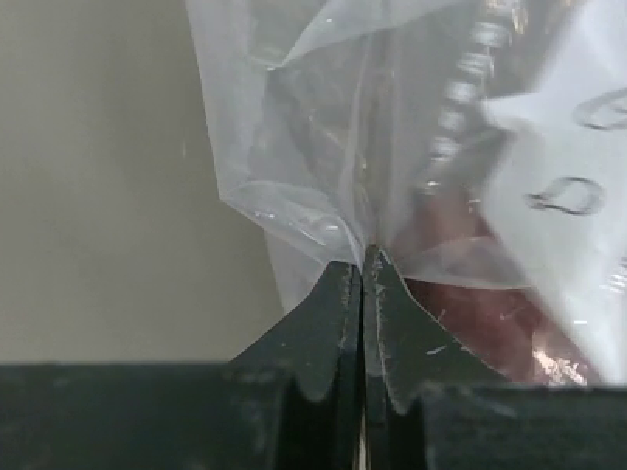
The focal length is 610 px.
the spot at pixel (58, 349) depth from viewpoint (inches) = 6.8
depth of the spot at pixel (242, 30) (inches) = 6.9
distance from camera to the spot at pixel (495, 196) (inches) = 6.9
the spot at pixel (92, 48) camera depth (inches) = 6.6
